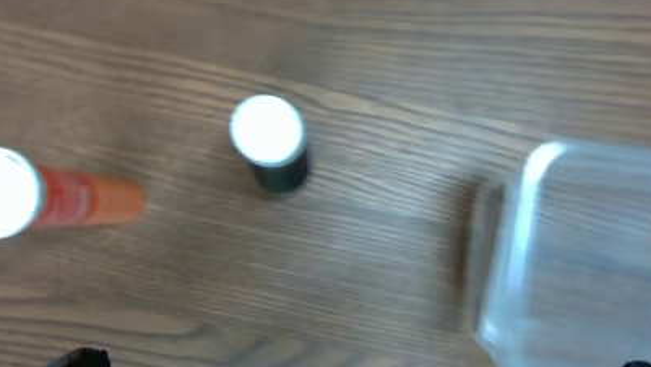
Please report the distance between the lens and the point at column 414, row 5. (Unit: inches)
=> 13.6 in
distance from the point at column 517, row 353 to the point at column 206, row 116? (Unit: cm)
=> 25.1 cm
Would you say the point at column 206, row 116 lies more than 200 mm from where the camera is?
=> yes
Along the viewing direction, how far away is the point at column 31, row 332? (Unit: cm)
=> 33.2 cm
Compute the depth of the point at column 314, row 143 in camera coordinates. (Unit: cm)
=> 34.0 cm
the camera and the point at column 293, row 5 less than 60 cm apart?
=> yes
